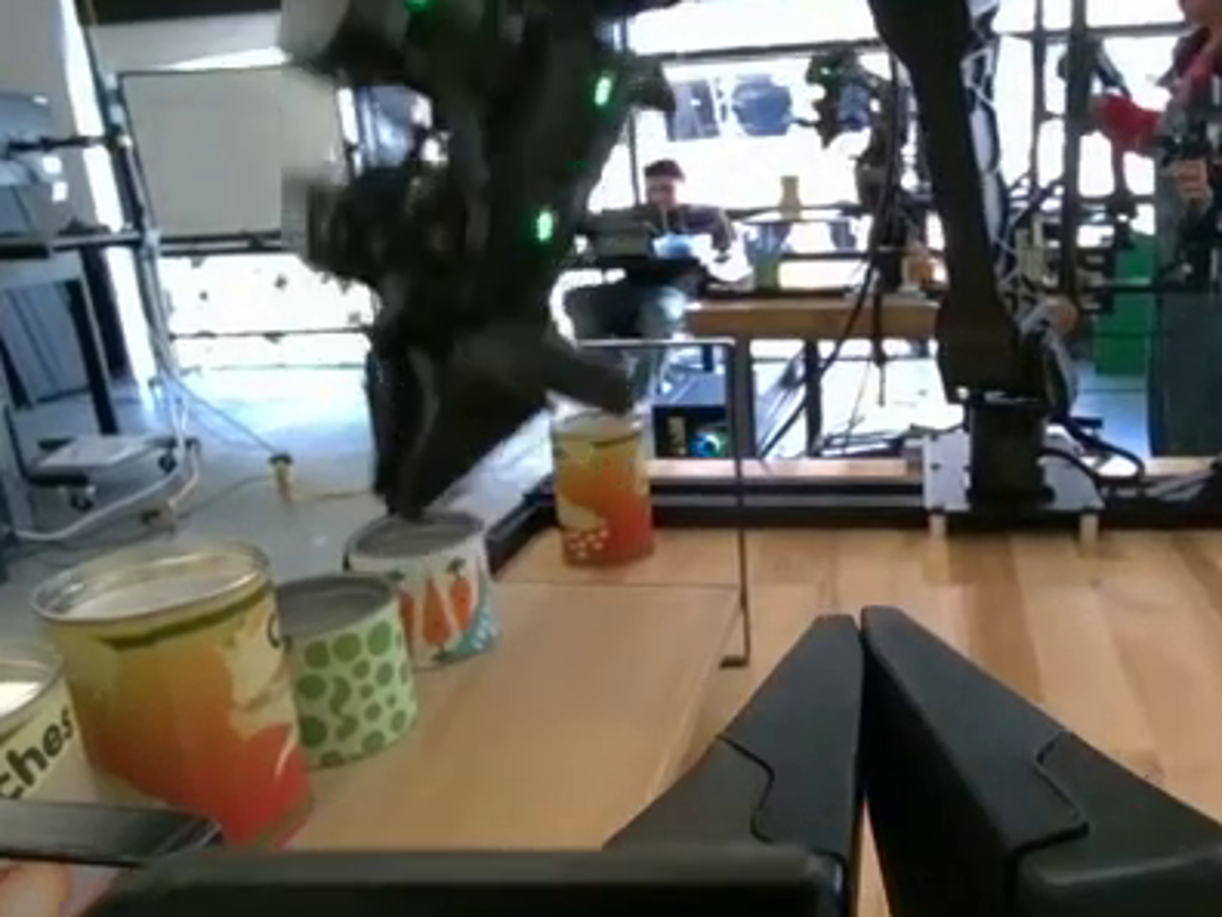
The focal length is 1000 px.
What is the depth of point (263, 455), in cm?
369.4
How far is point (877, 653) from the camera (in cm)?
9.4
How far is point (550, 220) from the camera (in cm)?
39.1
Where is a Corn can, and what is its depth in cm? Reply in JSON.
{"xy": [603, 489], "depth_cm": 68.4}
